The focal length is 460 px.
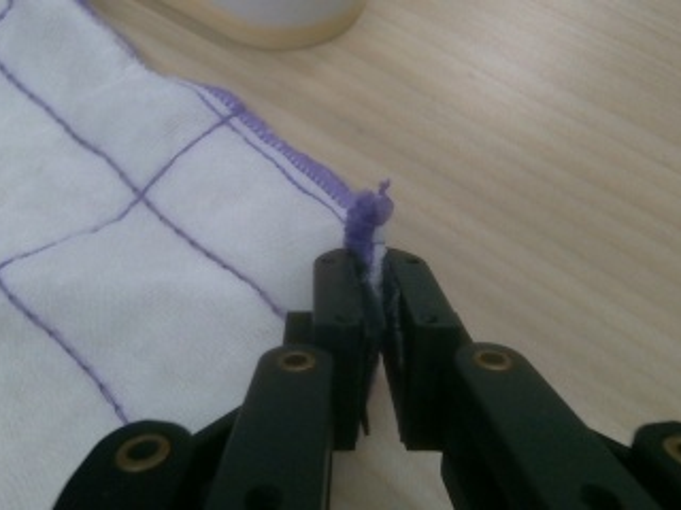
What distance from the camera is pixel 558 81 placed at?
17.0 cm

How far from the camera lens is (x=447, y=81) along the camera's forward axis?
0.545 feet

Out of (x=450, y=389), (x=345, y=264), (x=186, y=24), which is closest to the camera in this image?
(x=450, y=389)

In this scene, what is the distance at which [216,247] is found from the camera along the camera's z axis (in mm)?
133

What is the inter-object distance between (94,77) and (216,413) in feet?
0.42

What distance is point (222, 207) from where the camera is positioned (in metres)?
0.14

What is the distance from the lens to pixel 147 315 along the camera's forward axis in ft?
0.41

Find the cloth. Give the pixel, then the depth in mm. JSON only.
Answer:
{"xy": [54, 245], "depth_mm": 130}

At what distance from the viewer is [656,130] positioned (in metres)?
0.16

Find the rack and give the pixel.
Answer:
(284, 18)

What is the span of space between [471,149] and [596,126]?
4.7 centimetres

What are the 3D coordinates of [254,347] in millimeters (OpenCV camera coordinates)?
(-19, 20, 100)

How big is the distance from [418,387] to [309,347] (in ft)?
0.06

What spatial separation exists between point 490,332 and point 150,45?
5.94 inches

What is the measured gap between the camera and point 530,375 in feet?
0.22

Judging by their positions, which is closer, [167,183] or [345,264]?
[345,264]

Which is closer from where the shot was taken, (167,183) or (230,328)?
(230,328)

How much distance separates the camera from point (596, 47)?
0.18 m

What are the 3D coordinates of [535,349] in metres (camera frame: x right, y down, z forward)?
(0.053, 0.026, 0.128)
